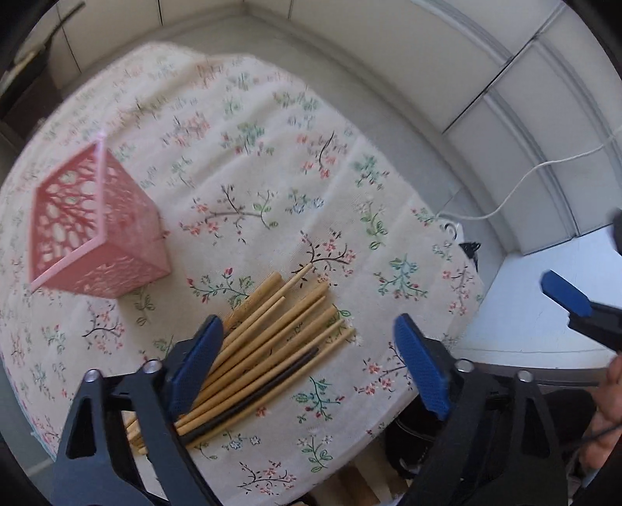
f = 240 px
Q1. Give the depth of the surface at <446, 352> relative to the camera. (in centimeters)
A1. 7.7 cm

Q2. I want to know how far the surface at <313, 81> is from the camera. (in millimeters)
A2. 612 mm

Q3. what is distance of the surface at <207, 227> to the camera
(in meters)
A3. 0.188 m

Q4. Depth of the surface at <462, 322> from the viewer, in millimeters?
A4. 212 mm

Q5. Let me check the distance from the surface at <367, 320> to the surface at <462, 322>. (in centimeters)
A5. 11.7 cm

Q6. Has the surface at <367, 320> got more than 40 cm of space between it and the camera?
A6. no

